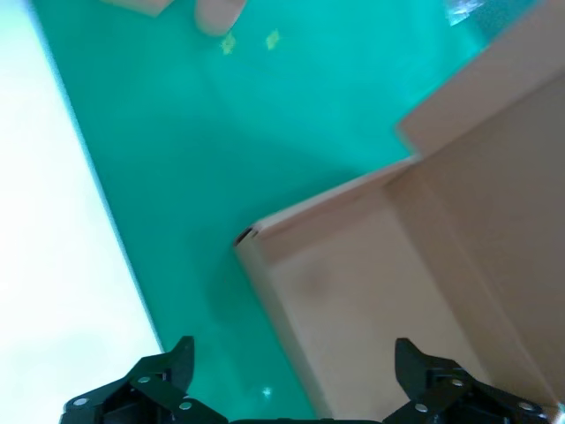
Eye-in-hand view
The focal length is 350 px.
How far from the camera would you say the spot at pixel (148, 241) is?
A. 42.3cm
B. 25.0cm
B.
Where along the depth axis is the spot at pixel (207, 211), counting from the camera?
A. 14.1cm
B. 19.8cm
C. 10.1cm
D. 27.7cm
D.
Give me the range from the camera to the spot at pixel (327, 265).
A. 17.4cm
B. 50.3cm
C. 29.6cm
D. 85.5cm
C.
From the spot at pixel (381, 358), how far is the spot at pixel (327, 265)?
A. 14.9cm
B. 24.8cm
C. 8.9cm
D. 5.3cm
C.
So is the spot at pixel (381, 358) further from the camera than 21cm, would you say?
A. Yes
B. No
A.
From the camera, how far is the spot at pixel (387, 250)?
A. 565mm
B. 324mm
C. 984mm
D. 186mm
B.
